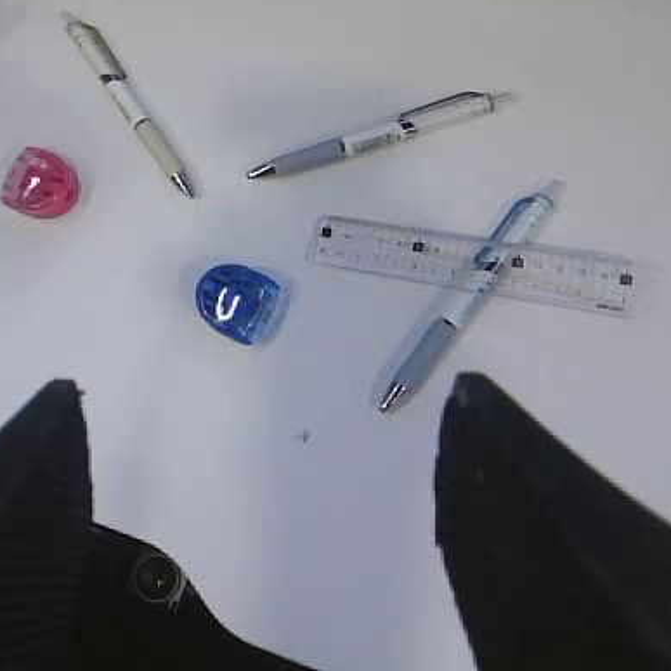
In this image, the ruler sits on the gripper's right.
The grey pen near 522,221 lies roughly 341 mm from the fingertips.
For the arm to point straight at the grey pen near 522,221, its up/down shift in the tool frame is 106 mm down.
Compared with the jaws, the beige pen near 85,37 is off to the left.
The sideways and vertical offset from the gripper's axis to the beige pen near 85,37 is 95 mm to the left and 37 mm down.
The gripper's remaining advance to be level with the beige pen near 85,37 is 414 mm.
